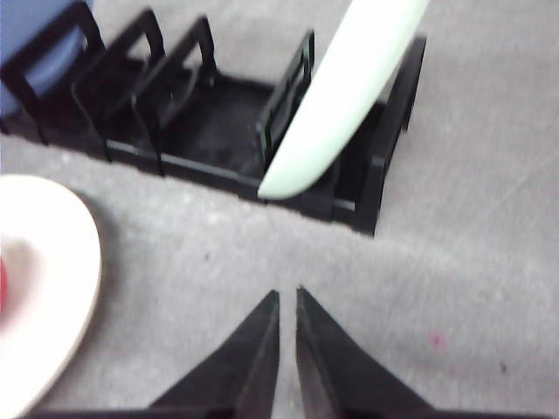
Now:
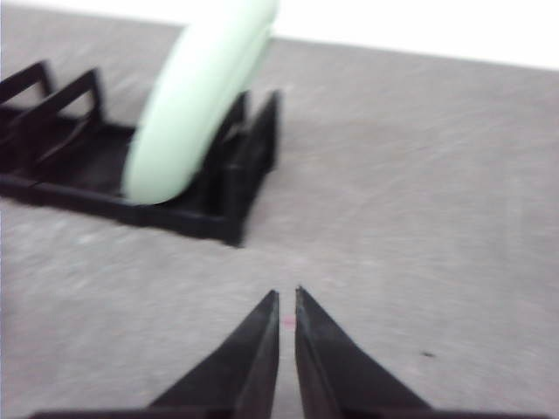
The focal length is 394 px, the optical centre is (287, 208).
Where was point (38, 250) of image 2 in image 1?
[170, 230]
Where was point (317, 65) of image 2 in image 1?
out of view
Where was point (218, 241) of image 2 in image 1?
[347, 227]
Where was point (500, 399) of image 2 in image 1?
out of view
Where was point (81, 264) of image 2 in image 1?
[212, 248]
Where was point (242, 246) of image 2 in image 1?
[376, 236]
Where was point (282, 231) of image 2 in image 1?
[422, 217]
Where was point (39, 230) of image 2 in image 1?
[168, 206]
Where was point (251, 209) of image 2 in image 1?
[384, 186]
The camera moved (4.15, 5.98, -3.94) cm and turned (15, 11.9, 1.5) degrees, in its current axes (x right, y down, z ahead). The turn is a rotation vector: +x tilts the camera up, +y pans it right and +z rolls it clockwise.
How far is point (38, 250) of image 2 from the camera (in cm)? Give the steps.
Match in image 1: (170, 230)
Lens distortion: small
Corrected for the turn = (170, 230) rotated by (-15, -11.9, -1.5) degrees = (66, 350)
Shift in y = 350 - 250 = 100 px
Pixels from centre = 350 - 208 = 142 px
Depth = (focal length · move down - pixels from centre · move ahead) / shift = (394 · 5.98 - 142 · (-3.94)) / 100 = (2356.12 - (-559.48)) / 100 = 2915.6 / 100 = 29.2 cm
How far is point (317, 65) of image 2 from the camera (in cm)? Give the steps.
Match in image 1: out of view, so can't triangulate
Depth by eye ≈ 57.7 cm
